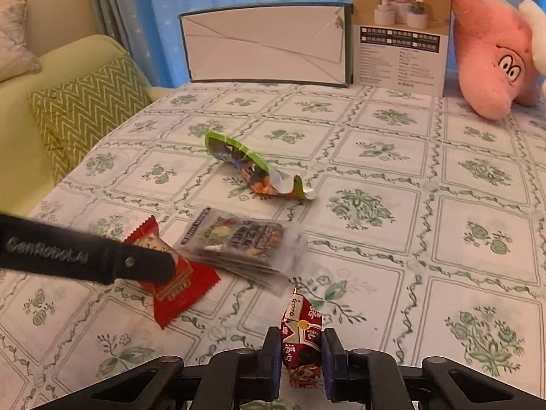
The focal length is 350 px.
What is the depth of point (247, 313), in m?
0.20
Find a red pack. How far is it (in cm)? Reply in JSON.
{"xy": [300, 329], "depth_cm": 13.7}
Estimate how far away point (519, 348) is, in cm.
16.7
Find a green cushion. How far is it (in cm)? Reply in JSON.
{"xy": [78, 111], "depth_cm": 85.9}
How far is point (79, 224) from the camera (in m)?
0.28
